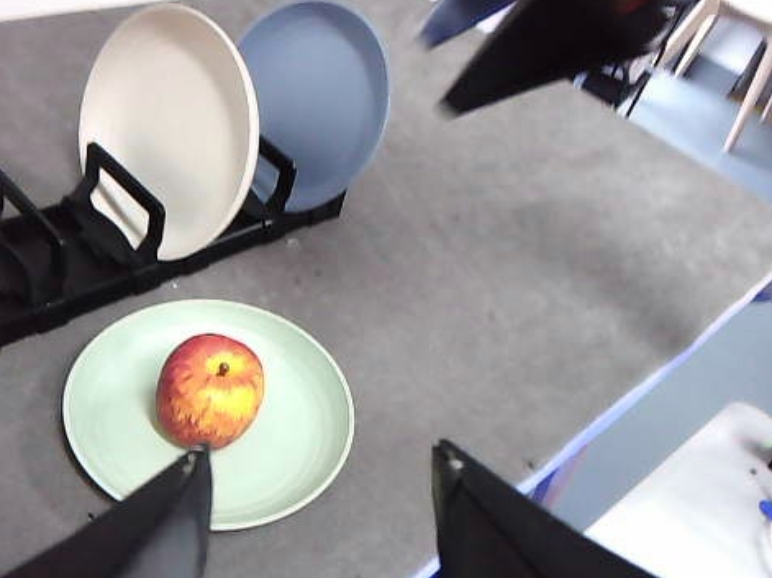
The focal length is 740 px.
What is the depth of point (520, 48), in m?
0.337
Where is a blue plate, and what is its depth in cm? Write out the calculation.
Location: (313, 54)
Opposite edges: (299, 3), (347, 185)
Size in the image = √((347 - 299)² + (185 - 3)²) = 188 px
Physical size ≈ 18.1 cm
Depth = focal length × physical size / size in the image = 740 × 18.1 / 188 = 71.2 cm
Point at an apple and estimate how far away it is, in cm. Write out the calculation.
Location: (210, 380)
Opposite edges: (156, 392), (263, 392)
Size in the image = 263 - 156 = 107 px
Physical size ≈ 6.9 cm
Depth = focal length × physical size / size in the image = 740 × 6.9 / 107 = 47.7 cm
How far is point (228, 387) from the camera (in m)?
0.479
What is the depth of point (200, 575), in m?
0.122
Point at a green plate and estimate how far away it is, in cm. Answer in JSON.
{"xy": [290, 454], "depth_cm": 52.4}
